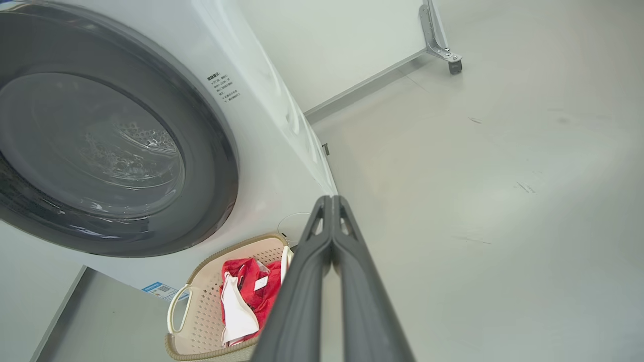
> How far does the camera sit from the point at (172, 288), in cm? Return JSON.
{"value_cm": 68.7}
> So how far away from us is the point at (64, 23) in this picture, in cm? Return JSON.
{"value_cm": 28.3}
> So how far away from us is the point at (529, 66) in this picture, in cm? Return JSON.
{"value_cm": 75.0}
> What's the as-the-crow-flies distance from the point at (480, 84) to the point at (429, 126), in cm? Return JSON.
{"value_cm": 23.5}
